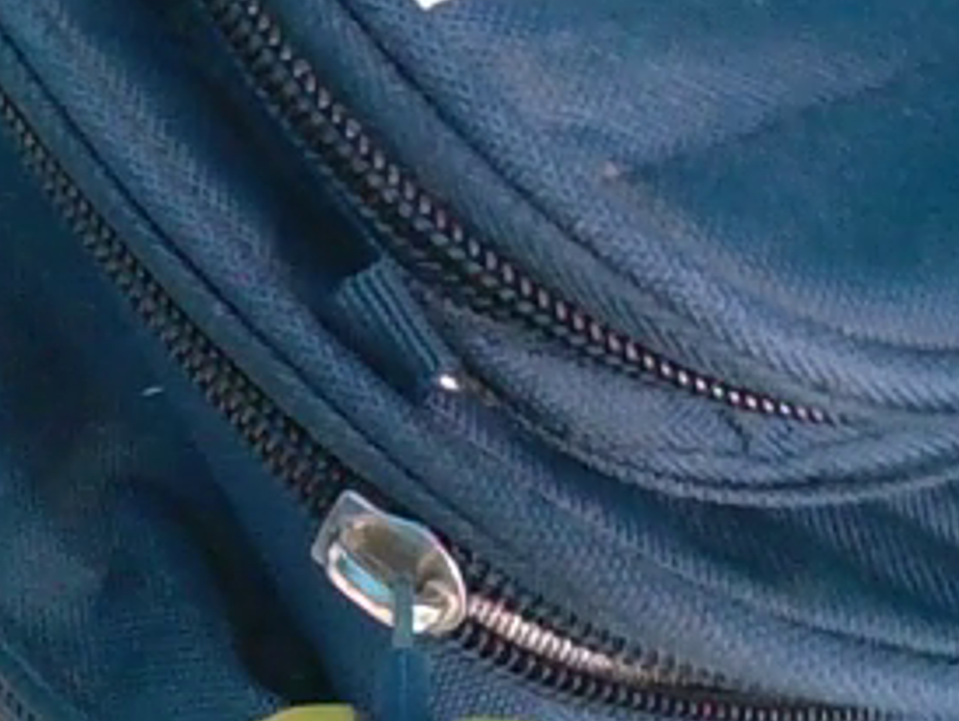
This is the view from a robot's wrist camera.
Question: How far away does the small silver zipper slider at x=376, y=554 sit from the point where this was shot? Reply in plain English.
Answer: Measured from the camera, the small silver zipper slider at x=376, y=554 is 106mm away.

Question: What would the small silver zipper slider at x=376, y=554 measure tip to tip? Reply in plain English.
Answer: The physical length of the small silver zipper slider at x=376, y=554 comes to roughly 13mm.

